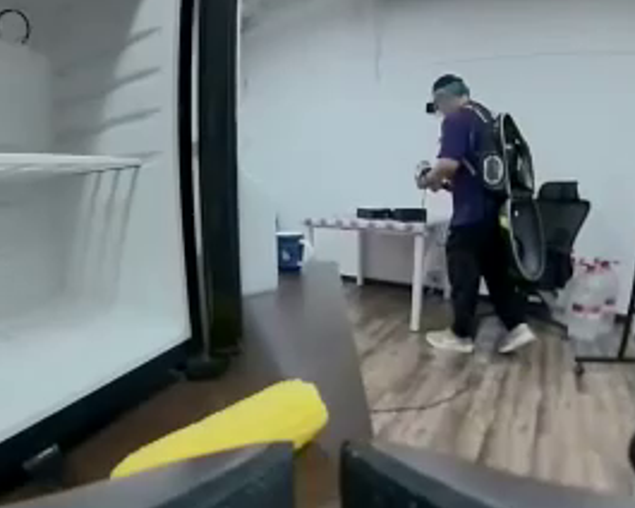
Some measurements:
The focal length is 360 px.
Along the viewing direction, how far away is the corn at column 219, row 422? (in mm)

229 mm

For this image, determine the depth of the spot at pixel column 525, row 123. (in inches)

108.6 in

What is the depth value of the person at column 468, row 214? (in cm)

210.8 cm

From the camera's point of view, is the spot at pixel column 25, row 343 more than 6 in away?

Yes

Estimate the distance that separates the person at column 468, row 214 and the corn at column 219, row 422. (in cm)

215.2 cm

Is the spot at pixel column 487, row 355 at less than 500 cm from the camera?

Yes

